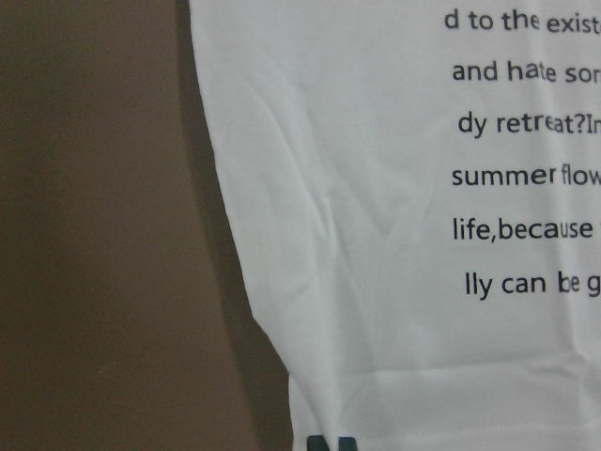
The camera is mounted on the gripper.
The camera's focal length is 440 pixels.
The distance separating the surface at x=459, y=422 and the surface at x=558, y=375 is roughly 4.7 cm.
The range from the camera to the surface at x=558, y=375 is 18.5 cm.
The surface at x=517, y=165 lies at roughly 18.8 cm from the camera.
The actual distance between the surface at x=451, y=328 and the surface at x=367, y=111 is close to 9.7 cm.
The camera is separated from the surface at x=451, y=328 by 18.3 cm.
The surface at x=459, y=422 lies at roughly 18.1 cm from the camera.
